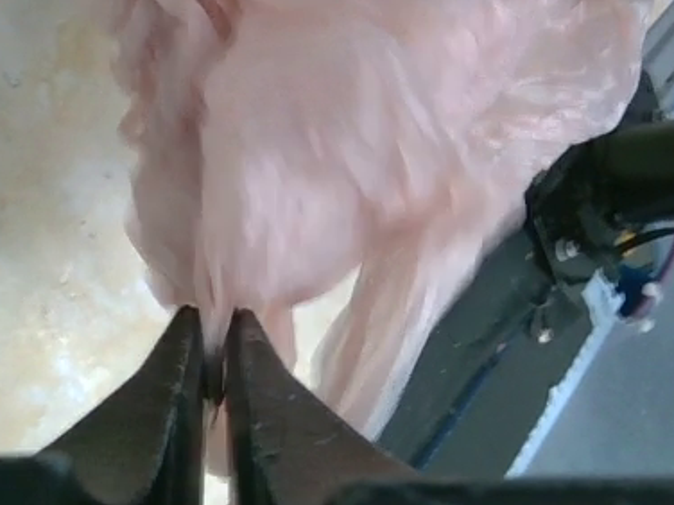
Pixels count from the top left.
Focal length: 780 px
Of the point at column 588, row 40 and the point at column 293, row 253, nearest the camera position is the point at column 293, row 253.
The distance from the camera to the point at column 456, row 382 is 40.9 centimetres.
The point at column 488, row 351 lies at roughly 43.1 centimetres from the camera.
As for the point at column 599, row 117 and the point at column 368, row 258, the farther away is the point at column 599, row 117.
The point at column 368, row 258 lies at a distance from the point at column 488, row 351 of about 28.3 centimetres.
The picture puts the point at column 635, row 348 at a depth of 56.0 centimetres.
